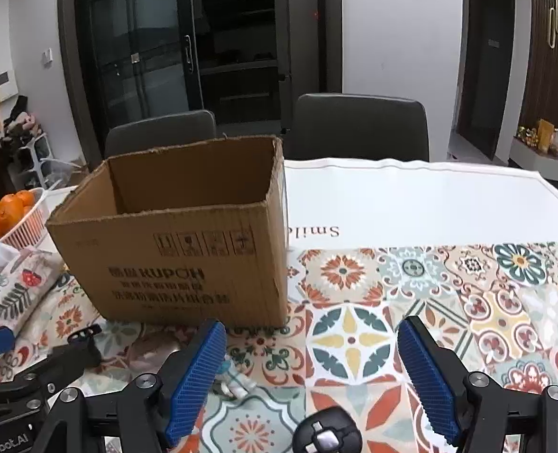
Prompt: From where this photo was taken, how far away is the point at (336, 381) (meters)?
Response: approximately 0.233 meters

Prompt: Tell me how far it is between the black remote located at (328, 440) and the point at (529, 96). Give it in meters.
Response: approximately 2.834 meters

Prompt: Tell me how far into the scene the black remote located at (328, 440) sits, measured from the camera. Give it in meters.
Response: approximately 0.168 meters

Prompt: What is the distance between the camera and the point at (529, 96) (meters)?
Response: approximately 1.617 meters

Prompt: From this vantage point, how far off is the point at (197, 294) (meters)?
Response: approximately 0.253 meters

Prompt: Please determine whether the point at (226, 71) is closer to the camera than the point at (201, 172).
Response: nope

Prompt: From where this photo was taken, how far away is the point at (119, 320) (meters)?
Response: approximately 0.298 meters

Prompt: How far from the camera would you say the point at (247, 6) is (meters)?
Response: approximately 2.585 meters

